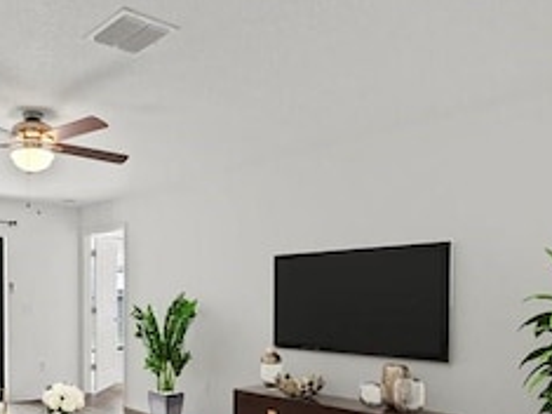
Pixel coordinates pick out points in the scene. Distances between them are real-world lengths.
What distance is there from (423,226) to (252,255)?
1.57m

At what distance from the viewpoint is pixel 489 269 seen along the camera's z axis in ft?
14.4

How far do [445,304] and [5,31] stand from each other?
134 inches

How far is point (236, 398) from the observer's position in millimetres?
4989

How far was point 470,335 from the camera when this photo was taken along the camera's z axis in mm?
4411

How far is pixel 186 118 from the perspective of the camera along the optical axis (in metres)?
4.12

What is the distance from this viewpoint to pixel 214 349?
19.1ft

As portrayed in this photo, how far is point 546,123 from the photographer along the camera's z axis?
434cm

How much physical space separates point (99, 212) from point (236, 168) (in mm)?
2445

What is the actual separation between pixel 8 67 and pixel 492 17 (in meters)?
2.30

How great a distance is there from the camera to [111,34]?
270cm

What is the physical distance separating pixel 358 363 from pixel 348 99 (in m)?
2.06

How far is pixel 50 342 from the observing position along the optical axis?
693cm

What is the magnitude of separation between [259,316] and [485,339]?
6.21ft

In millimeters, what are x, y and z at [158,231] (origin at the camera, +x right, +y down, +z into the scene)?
(-1355, 281, 6462)

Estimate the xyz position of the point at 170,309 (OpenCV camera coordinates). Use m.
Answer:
(-1.12, 1.07, 5.89)

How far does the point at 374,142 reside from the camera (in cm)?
499

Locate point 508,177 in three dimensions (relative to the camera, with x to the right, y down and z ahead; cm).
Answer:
(137, -12, 443)
